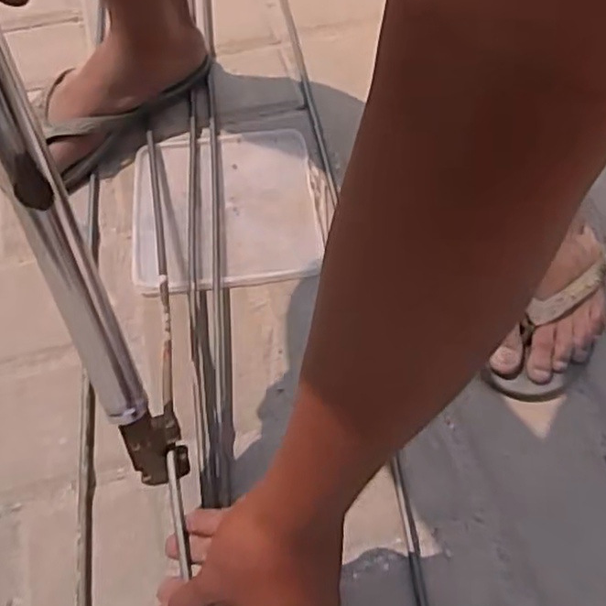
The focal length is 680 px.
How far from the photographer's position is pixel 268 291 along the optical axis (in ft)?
1.956

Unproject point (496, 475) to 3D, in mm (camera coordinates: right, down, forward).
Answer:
(146, 122, 525)

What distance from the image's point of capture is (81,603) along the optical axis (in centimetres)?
48.5

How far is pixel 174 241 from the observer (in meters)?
0.612

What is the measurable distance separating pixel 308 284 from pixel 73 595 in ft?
0.925

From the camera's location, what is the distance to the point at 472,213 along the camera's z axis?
0.587 ft

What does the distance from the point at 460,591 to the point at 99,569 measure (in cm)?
24.3

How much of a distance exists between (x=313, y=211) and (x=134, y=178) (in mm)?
176

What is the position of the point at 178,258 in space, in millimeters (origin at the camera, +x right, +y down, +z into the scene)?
(-107, -45, 605)

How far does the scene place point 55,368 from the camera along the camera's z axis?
0.560 m

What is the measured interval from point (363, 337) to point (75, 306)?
0.195 meters

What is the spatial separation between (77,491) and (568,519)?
0.350m

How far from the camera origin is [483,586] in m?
0.486

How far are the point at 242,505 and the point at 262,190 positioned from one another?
354mm

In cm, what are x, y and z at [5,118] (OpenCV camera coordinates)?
(-13.3, -8.6, 30.4)

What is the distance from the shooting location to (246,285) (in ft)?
1.958

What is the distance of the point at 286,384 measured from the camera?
554 mm

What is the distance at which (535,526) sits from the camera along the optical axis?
50.5 centimetres
